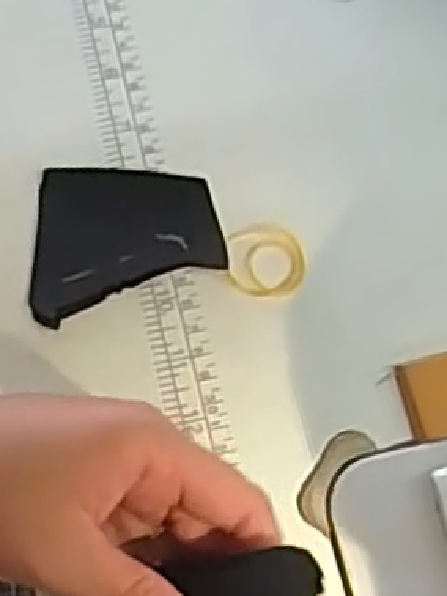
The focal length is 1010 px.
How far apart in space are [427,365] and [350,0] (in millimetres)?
173

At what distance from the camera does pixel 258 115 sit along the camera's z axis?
0.435 meters

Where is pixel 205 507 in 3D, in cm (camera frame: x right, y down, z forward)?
(-0.6, 6.5, 31.0)

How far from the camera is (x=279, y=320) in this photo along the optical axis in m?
0.399

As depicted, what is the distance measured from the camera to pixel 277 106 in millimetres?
439

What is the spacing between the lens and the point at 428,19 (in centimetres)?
46.1

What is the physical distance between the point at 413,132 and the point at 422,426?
0.131 metres

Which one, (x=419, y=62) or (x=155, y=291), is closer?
(x=155, y=291)

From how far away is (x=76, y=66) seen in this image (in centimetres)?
43.5

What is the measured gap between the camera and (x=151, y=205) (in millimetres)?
409

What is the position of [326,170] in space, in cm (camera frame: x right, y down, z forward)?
(4.2, -5.2, 43.1)

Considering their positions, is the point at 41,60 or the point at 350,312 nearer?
the point at 350,312

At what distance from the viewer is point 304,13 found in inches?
18.09

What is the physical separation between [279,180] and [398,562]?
0.162m

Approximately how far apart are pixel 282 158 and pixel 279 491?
14.1 centimetres

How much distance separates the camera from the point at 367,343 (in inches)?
15.69

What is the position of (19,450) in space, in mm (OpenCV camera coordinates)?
(-60, 45, 290)

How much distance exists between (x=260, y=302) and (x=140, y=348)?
51mm

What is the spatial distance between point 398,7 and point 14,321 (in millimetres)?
222

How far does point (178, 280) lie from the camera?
39.7 cm

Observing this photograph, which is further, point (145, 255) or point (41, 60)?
point (41, 60)
